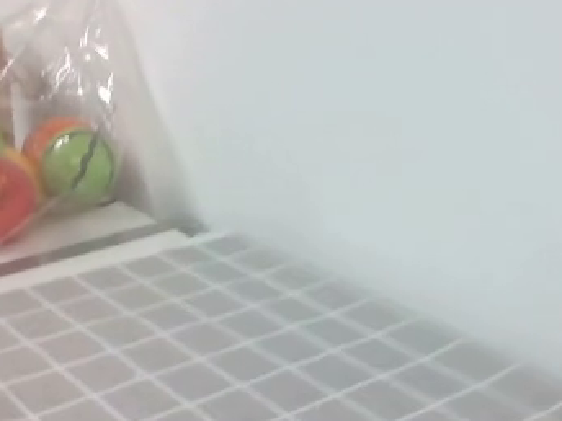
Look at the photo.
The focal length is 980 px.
In this image, the depth of point [213, 87] is roughly 87cm.
In this image, the depth of point [365, 30] is roughly 70cm.
In this image, the depth of point [412, 260] is roughly 73cm.
